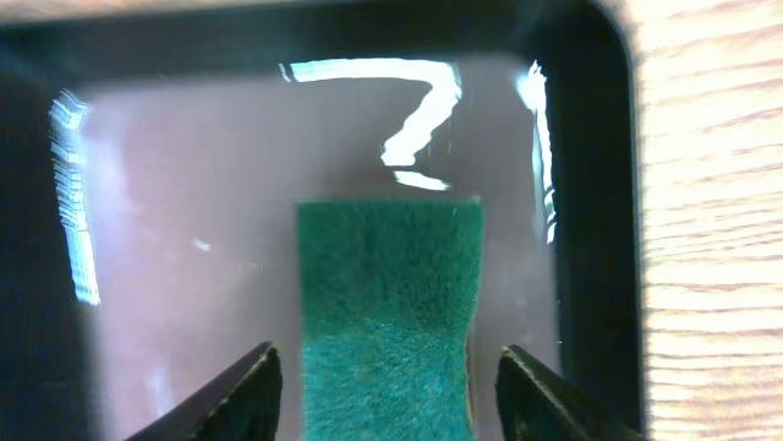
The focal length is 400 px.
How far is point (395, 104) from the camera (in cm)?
13.9
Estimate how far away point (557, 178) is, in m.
0.14
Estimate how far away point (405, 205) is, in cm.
11.4
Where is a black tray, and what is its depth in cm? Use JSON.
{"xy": [58, 55], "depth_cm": 11.7}
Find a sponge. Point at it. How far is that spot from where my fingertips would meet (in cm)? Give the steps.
Where the fingertips would meet: pixel (387, 365), depth ≈ 9.5 cm
Sponge: pixel (389, 251), depth ≈ 11.5 cm
Ahead = object depth - fingertip depth = 11.5 - 9.5 = 2.0 cm
Right of the fingertips ≈ 0.1 cm
Down from the fingertips ≈ -2.5 cm
Total distance = √(ahead² + right² + down²) = √(2.0² + 0.1² + (-2.5)²) = 3.2 cm
